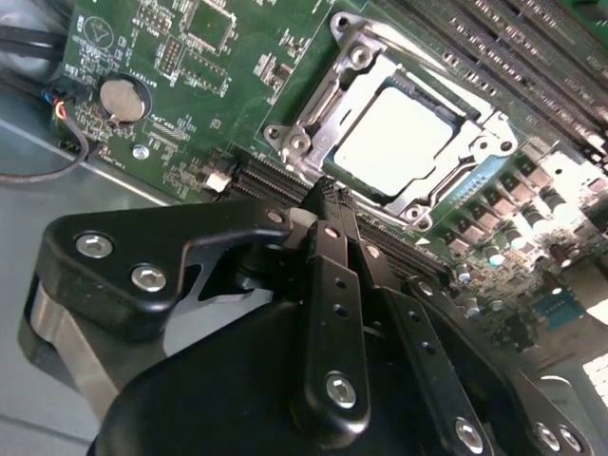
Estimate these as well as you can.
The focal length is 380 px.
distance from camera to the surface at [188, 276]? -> 3.6 in
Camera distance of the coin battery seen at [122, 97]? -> 6.6 in
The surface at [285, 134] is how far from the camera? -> 7.0 in
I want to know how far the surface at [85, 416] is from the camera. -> 4.7 in
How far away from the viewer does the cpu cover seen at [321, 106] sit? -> 6.5 in
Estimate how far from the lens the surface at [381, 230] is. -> 8.3 in
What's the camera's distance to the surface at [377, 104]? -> 6.3 in
